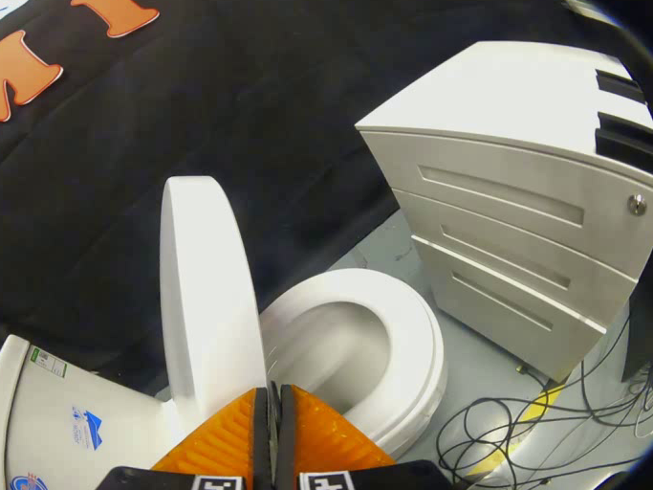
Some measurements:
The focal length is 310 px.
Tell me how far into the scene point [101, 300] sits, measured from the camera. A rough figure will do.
Roughly 0.86 m.
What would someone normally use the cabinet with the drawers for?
It is normally used for storing files, papers and office supplies.
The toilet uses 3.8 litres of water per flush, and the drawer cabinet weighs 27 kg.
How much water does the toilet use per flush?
3.8 litres
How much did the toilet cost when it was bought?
The photo can't tell me its price.
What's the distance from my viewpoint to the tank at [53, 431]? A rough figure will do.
Roughly 0.23 m.
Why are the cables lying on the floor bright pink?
They aren't pink; they're mostly black.
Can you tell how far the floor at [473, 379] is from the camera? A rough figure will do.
Roughly 0.68 m.
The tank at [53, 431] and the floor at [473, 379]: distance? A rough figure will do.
Roughly 0.89 m.
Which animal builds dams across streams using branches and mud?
The beaver
